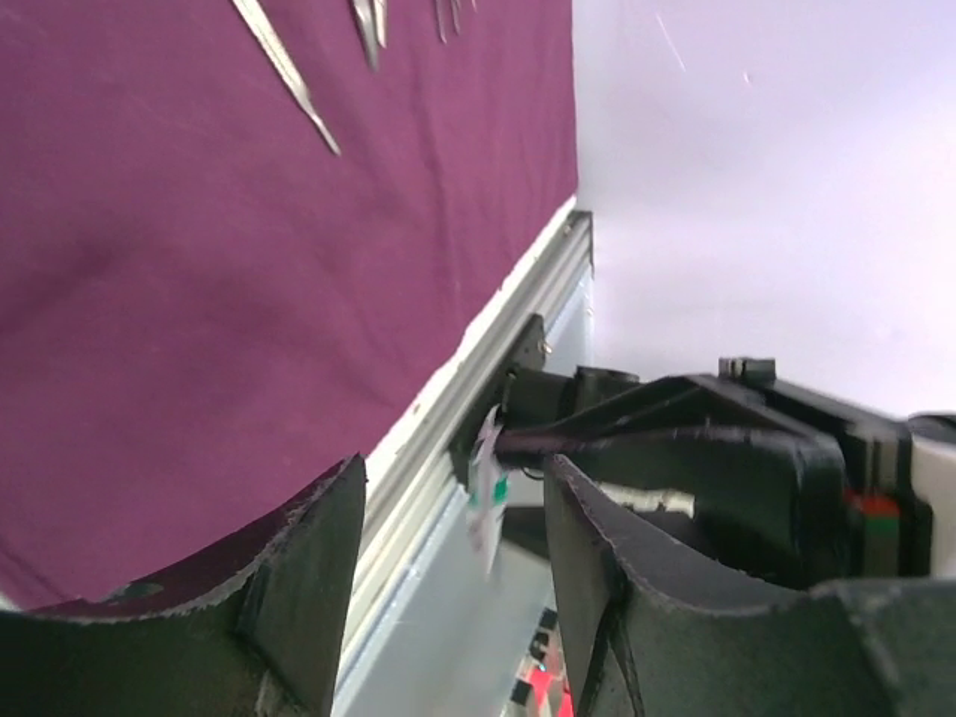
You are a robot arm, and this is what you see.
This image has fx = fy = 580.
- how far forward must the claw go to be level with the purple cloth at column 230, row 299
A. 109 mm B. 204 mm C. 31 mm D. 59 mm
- A
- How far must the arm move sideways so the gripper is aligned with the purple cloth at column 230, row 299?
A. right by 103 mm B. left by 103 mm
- B
